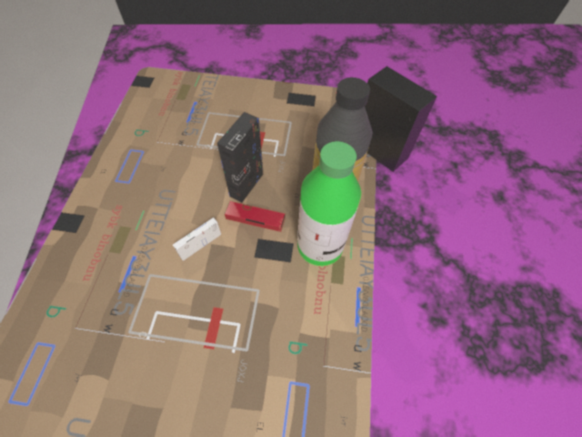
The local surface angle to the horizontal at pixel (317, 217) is 89°.
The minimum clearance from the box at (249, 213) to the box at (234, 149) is 0.3 inches.
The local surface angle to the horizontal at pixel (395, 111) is 90°.
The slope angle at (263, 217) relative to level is 1°.
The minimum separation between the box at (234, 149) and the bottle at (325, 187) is 3.5 inches.
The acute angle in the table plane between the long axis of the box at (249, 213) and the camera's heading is 78°.
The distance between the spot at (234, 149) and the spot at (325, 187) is 4.9 inches.
